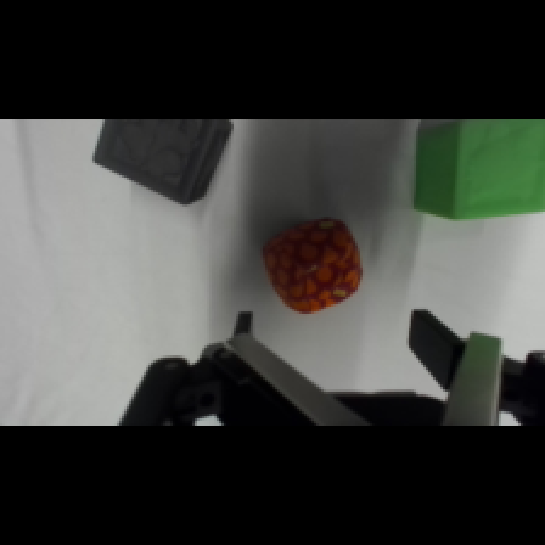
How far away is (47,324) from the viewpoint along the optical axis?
24.7 centimetres

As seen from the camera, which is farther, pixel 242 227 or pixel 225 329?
pixel 225 329

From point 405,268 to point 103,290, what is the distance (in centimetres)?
24.6

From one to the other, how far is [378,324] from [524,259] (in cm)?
12.6

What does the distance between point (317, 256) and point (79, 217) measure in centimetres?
18.0

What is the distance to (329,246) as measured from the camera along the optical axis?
7.43 inches

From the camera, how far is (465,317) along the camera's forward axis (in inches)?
9.94

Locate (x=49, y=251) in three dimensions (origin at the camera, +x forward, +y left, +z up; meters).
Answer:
(0.229, 0.174, 0.019)

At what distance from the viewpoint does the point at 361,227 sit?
22.8 centimetres

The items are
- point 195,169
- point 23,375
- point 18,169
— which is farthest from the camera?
point 23,375

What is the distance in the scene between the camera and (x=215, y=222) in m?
0.224

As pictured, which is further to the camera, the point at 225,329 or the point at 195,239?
the point at 225,329

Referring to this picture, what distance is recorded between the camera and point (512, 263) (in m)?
0.239

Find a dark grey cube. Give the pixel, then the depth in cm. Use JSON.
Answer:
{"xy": [164, 152], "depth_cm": 16.2}

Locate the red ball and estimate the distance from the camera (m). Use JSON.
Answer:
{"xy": [315, 266], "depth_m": 0.188}

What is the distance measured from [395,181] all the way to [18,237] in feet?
0.946

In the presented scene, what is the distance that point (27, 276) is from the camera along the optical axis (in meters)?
0.234

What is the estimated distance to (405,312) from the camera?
250 mm

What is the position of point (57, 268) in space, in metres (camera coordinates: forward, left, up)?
(0.233, 0.171, 0.006)

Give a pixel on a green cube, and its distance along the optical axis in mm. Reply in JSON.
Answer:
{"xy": [480, 164], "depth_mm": 170}
